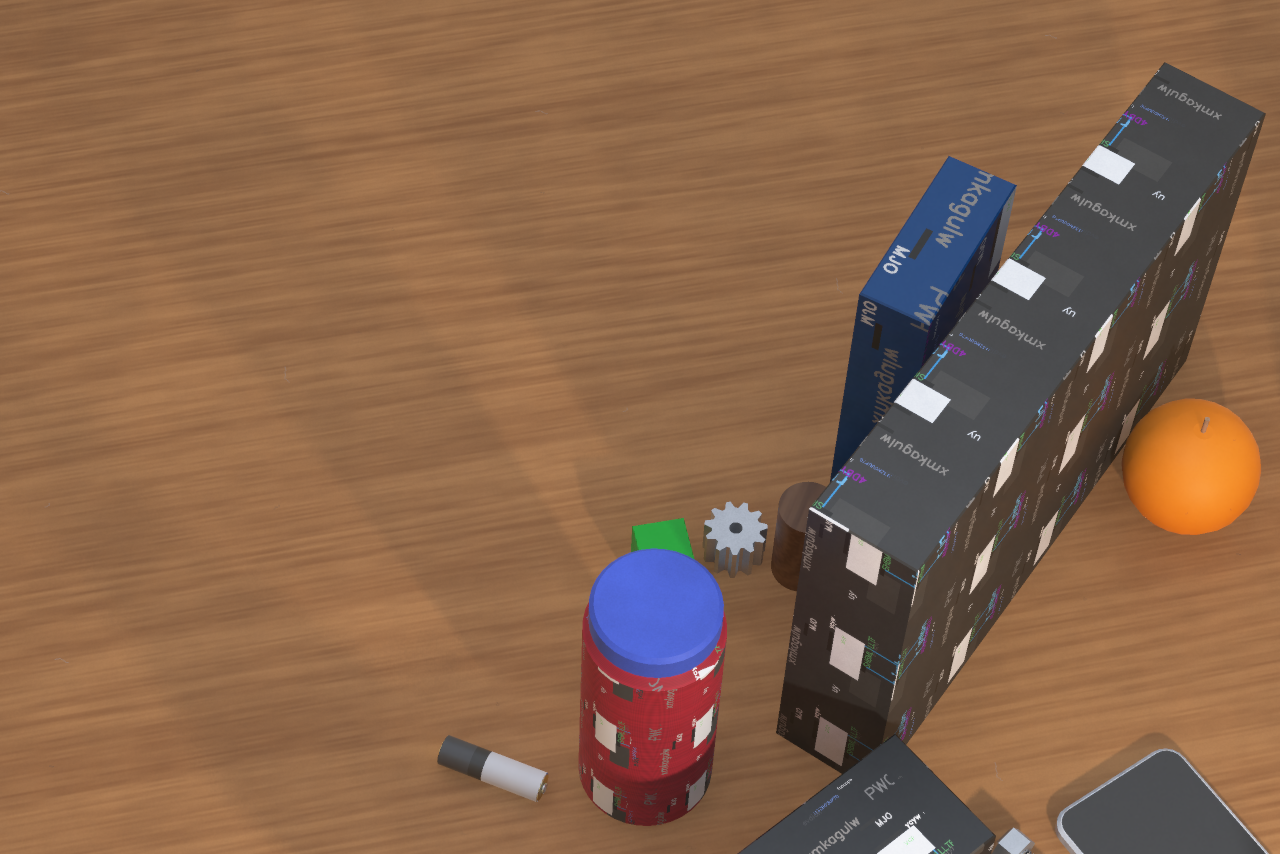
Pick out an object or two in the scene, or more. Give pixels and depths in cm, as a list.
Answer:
- battery (492, 768): 130.0 cm
- box (1011, 422): 119.7 cm

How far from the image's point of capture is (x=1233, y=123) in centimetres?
129.5

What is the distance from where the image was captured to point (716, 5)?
62.56 inches

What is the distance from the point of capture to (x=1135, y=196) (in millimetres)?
1269

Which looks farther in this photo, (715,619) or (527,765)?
(527,765)

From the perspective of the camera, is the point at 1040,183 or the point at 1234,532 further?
the point at 1040,183

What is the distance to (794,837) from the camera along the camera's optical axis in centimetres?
121.2

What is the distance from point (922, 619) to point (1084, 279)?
0.546ft

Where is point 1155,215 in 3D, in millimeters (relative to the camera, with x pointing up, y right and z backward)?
(94, 229, -1263)

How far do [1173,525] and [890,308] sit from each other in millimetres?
217

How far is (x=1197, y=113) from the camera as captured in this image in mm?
1298

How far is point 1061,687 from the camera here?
1348 mm

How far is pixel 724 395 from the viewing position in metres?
1.438

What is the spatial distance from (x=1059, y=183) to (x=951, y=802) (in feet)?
1.403

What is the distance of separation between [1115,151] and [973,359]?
0.138m

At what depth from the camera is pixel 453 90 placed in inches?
60.93

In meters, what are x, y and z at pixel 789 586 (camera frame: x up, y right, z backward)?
(-0.077, 0.072, -1.372)
